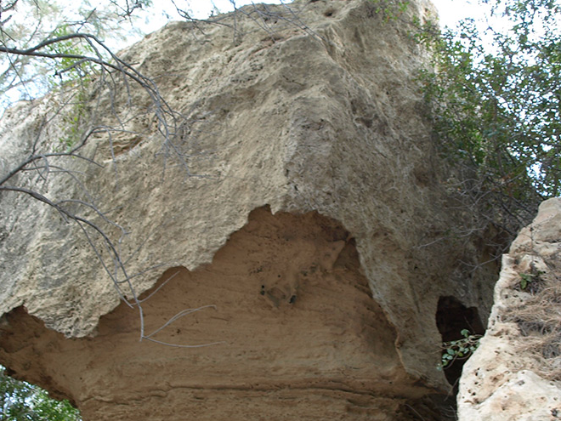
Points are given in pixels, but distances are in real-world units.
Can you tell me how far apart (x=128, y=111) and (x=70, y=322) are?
6.72 feet

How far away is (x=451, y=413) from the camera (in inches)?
263

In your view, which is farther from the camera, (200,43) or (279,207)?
(200,43)

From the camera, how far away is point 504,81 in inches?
299

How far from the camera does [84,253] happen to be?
646 centimetres

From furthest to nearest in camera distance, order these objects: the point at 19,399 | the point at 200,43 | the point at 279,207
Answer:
the point at 19,399 → the point at 200,43 → the point at 279,207

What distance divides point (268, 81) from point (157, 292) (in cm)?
197

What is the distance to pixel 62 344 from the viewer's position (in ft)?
22.0

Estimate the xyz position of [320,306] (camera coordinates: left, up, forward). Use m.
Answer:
(-0.33, -0.80, 6.27)

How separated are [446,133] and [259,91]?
209cm

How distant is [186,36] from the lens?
7444mm

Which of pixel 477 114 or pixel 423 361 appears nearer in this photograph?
pixel 423 361

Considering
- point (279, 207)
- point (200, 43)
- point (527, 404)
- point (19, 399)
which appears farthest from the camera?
point (19, 399)

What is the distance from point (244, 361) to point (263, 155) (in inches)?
69.2

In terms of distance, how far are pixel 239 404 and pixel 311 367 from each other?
76cm

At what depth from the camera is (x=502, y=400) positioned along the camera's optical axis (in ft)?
12.3

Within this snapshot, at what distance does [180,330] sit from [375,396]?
5.72 feet

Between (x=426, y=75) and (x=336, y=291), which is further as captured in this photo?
(x=426, y=75)

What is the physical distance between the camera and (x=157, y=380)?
21.5 ft

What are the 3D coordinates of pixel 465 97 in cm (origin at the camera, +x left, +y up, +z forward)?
(-184, 112, 762)

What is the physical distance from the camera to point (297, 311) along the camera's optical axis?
626cm

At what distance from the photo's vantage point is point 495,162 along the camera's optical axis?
7384 millimetres

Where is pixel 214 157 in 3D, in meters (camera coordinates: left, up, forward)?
(0.54, 0.42, 6.26)
